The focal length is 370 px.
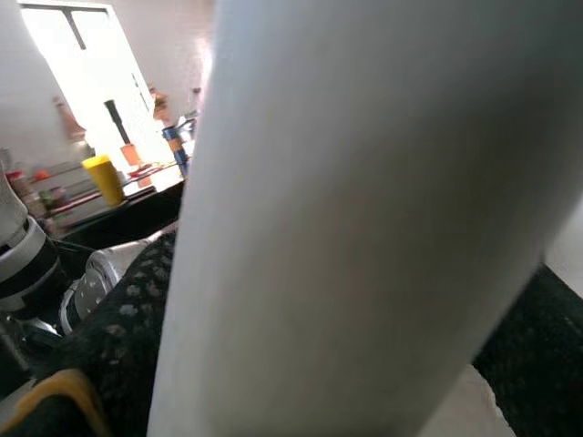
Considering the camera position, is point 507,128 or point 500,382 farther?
point 500,382

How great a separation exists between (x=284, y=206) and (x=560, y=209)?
3.3 centimetres

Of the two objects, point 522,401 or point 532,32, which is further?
point 522,401

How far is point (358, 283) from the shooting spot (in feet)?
0.160

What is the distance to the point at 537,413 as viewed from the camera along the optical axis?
0.199 ft

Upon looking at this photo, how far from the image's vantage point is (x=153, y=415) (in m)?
0.063

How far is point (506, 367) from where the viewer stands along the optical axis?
6.7 cm

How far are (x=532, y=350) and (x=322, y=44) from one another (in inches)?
2.39

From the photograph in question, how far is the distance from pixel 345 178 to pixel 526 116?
0.070ft

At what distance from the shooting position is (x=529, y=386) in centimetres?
6.3

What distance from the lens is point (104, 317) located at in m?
0.062

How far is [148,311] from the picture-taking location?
0.064 m

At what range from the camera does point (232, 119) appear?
1.92 inches

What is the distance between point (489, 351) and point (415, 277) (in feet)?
0.117

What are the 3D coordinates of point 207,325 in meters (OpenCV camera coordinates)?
(-0.013, 0.017, 0.057)

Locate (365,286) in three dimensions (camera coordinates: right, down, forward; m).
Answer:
(0.010, 0.010, 0.049)

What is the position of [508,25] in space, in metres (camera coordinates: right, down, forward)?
(0.024, -0.021, 0.040)

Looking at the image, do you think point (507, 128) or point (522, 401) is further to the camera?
point (522, 401)

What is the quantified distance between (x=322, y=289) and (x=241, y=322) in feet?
0.045

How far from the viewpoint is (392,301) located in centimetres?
5.0
